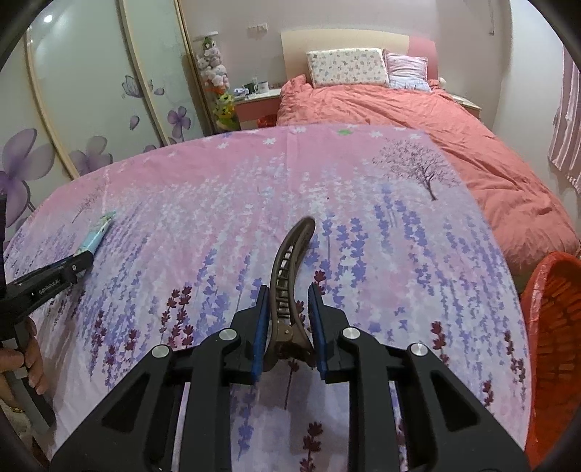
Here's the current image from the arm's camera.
So which is further, the spot at (337, 371) or the spot at (256, 114)?
[1] the spot at (256, 114)
[2] the spot at (337, 371)
[1]
Need to know the nearer one: the spot at (299, 167) or the spot at (271, 86).
[1] the spot at (299, 167)
[2] the spot at (271, 86)
[1]
Distance between the spot at (271, 86) and the spot at (243, 324) please
[1] 2170 millimetres
[2] 4306 millimetres
[1]
